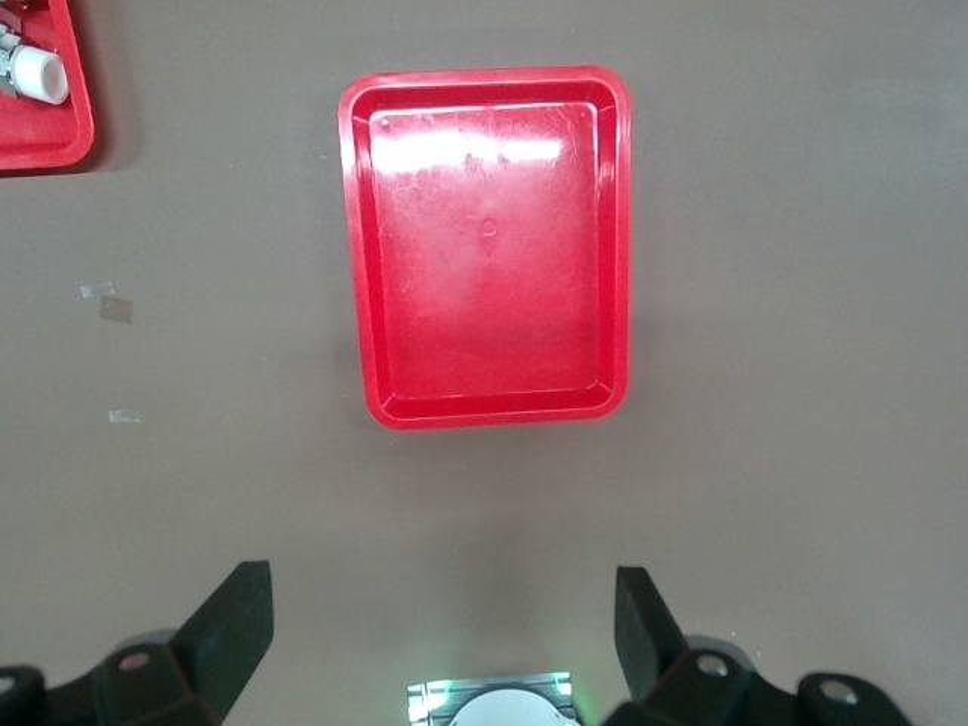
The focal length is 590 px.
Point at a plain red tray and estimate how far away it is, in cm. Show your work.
Location: (486, 177)
Edge pixels: (482, 72), (501, 422)
Span in the image = √((501 - 482)² + (422 - 72)²) = 351 px
Actual span ≈ 32.5 cm
Distance from the camera = focal length × actual span / span in the image = 590 × 32.5 / 351 = 54.6 cm
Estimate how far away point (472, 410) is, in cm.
59.8
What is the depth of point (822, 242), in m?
0.59
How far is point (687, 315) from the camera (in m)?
0.60
